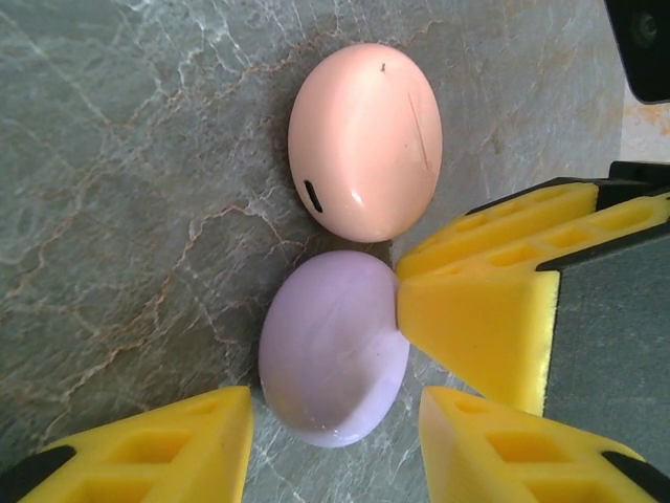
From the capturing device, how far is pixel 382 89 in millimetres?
95

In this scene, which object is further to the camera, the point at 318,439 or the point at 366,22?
the point at 366,22

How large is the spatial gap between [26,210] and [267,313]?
0.051 meters

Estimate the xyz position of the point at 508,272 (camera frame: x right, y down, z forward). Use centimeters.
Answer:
(3.8, 0.4, 8.7)

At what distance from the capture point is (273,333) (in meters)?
0.091

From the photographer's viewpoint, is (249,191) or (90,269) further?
(249,191)

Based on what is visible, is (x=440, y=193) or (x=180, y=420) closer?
(x=180, y=420)

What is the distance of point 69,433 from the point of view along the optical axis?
7.2cm

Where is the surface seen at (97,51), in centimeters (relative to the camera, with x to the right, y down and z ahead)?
(-3.9, -3.4, 6.9)

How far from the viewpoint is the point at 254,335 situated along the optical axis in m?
0.100

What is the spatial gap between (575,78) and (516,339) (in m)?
0.282

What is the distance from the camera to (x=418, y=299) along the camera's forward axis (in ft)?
0.340

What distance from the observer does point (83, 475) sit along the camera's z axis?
56mm

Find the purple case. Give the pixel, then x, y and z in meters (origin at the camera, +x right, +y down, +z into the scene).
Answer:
(330, 351), at (0.000, 0.022, 0.092)

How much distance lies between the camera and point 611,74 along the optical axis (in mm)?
379

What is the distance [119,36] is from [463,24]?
136mm

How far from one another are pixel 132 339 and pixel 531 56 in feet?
0.775

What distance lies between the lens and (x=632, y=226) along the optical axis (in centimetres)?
8.6
